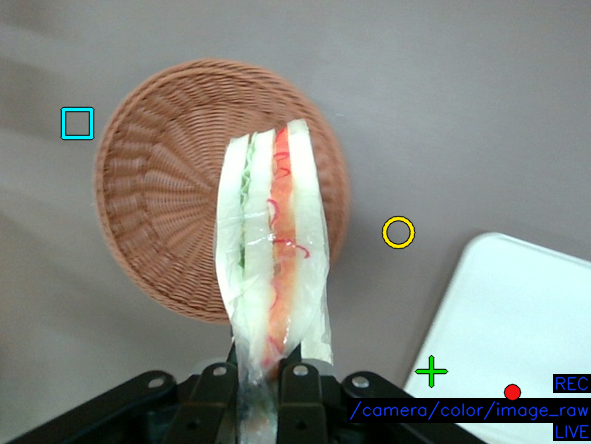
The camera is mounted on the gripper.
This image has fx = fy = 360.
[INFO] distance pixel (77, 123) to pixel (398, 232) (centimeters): 43
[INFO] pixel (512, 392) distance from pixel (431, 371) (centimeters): 11
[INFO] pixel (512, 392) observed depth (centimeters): 46
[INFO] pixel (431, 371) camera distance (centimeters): 46
